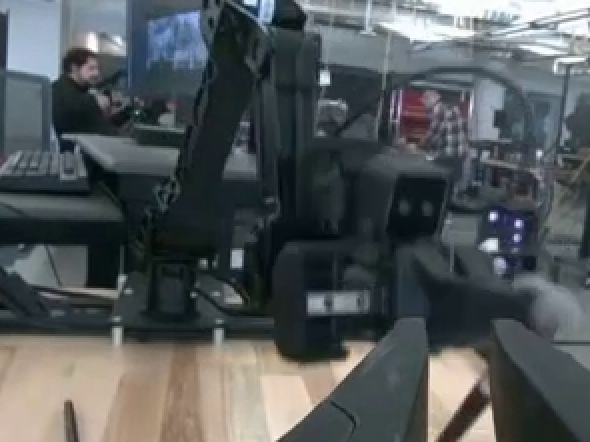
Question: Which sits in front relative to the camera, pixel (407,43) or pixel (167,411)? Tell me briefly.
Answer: Pixel (167,411).

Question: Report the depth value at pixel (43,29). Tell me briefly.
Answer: Around 5.06 metres.

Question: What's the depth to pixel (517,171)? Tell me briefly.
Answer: The camera is 4.85 metres from pixel (517,171).

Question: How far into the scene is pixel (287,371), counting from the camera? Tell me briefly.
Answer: Estimated at 0.68 metres.

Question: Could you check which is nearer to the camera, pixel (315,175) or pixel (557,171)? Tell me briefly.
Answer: The nearer one is pixel (315,175).

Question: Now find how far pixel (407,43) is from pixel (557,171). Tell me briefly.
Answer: Straight line: 1.56 metres.

